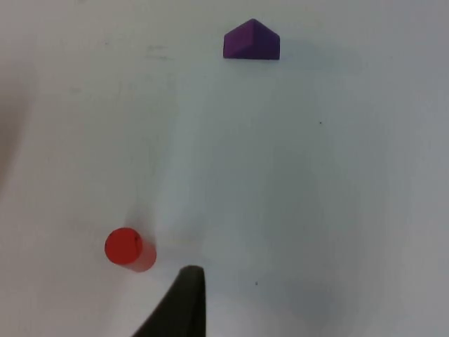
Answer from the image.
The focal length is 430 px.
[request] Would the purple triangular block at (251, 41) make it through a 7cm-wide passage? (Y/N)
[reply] Y
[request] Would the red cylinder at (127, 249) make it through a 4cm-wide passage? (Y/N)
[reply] Y
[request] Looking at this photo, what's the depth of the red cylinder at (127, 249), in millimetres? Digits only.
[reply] 323
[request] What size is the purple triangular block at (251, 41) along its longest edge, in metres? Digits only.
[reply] 0.058
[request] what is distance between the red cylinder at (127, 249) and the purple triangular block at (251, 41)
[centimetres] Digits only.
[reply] 23.5
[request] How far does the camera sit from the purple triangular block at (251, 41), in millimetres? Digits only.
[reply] 422
